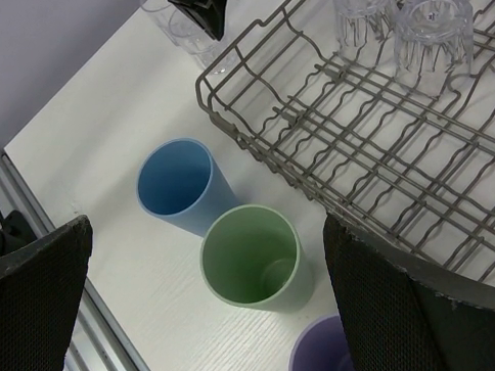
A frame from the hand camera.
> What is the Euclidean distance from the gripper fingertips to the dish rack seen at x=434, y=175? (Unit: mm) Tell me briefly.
360 mm.
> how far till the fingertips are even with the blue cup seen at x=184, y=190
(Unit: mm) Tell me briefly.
The blue cup seen at x=184, y=190: 205 mm.
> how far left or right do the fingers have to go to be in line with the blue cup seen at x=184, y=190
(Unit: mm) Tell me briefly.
My estimate is 27 mm left.
